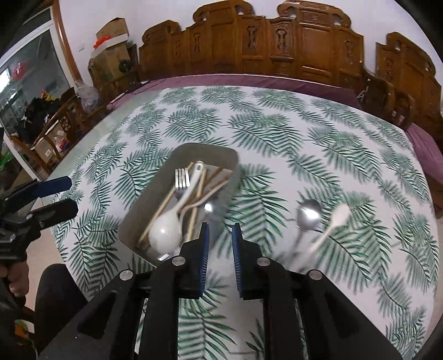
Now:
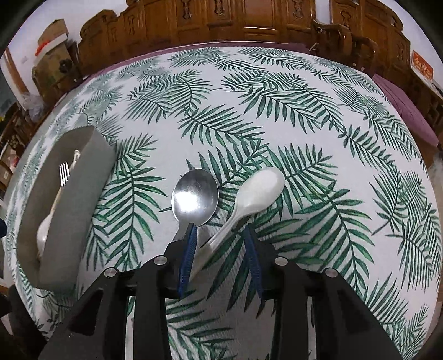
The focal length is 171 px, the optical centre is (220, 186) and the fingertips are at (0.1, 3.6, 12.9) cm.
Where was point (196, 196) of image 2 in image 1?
[317, 215]
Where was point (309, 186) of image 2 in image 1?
[361, 216]
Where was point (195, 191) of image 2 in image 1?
[316, 212]
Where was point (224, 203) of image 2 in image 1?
[322, 220]
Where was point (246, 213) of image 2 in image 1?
[334, 226]
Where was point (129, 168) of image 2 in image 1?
[256, 188]
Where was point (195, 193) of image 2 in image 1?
[316, 213]
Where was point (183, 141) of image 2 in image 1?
[293, 177]
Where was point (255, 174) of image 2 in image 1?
[338, 206]
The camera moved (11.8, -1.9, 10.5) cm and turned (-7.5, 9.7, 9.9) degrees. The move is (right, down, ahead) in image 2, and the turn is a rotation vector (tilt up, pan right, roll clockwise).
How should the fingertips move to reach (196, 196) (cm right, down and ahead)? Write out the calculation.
Same point in image 1: (317, 215)
Lens distortion: too large to triangulate
Depth by eye ≈ 14.3 cm
Right of the camera = (x - centre x) · depth / focal length = (196 - 220) · 14.3 / 171 = -2.0 cm
Down from the camera = (y - centre y) · depth / focal length = (196 - 186) · 14.3 / 171 = 0.8 cm
Offset = (right, down, depth) - fingertips = (-2.0, 0.8, 14.3) - (0.1, 3.6, 12.9) = (-2.1, -2.8, 1.4) cm
Between the fingers? no
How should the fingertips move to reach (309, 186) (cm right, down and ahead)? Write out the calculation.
Same point in image 1: (361, 216)
Lens distortion: too large to triangulate
Depth by eye ≈ 14.9 cm
Right of the camera ≈ 8.6 cm
Down from the camera ≈ 0.0 cm
Offset = (right, down, depth) - fingertips = (8.6, 0.0, 14.9) - (0.1, 3.6, 12.9) = (8.5, -3.6, 2.0) cm
Between the fingers? no
